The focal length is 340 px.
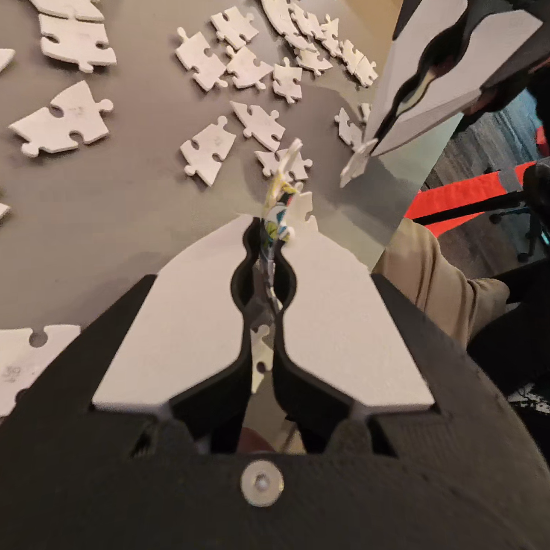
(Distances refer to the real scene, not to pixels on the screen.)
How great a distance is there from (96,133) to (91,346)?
11.4cm

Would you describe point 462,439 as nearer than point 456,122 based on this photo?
Yes

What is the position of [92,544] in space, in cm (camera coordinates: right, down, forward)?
(-2.3, 3.3, 4.6)

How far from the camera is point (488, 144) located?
273.4 centimetres

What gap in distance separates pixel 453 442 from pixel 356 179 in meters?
0.232

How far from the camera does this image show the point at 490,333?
0.333 metres

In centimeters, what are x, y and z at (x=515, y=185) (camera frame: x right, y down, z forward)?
(91.4, -35.7, 132.4)

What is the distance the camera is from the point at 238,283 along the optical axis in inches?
3.78

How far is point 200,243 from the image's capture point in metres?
0.105

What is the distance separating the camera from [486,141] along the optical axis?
273.1cm

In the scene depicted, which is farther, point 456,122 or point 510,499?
point 456,122

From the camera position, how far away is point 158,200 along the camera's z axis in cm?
16.0

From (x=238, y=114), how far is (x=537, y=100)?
0.267 meters

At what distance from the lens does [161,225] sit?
160mm

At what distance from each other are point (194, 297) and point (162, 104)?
13.4 centimetres

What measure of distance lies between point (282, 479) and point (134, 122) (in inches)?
6.55

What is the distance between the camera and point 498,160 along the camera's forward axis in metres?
2.777

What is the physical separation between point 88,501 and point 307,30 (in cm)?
32.2

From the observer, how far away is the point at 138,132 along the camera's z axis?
16.1cm

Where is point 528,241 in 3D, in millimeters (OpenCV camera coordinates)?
(1918, -285, 2677)
